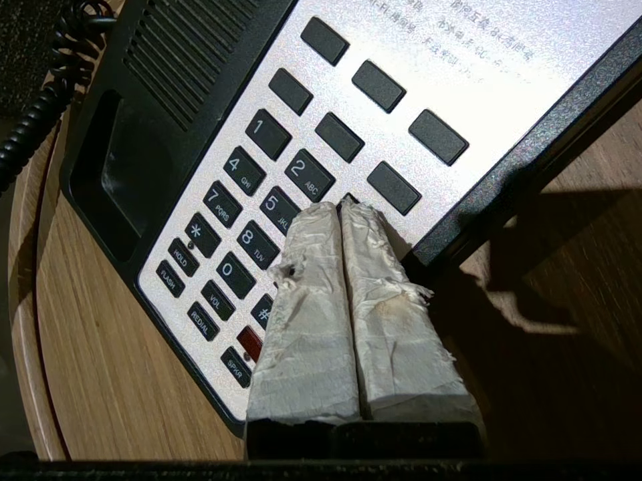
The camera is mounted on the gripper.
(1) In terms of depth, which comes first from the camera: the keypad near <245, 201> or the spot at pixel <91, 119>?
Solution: In the comparison between the keypad near <245, 201> and the spot at pixel <91, 119>, the closer to the camera is the keypad near <245, 201>.
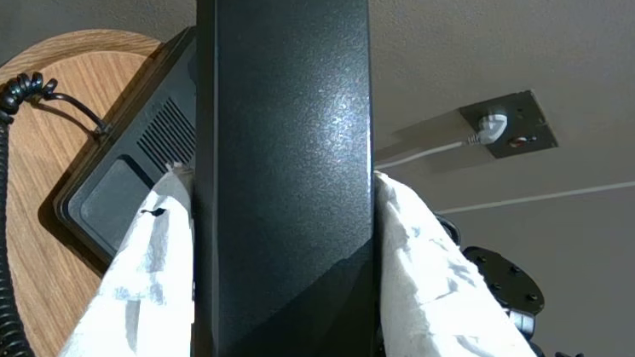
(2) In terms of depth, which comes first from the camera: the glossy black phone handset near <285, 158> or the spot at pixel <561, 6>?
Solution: In the comparison between the glossy black phone handset near <285, 158> and the spot at pixel <561, 6>, the closer to the camera is the glossy black phone handset near <285, 158>.
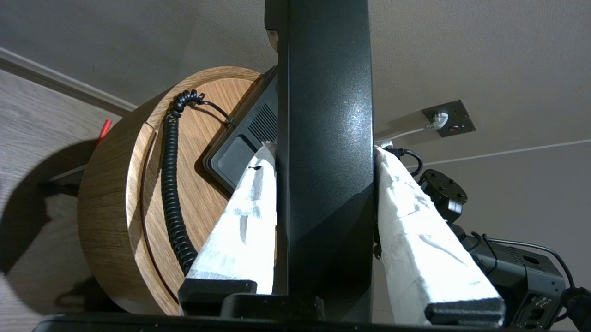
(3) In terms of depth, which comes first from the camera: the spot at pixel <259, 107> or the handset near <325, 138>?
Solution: In the comparison between the spot at pixel <259, 107> and the handset near <325, 138>, the closer to the camera is the handset near <325, 138>.
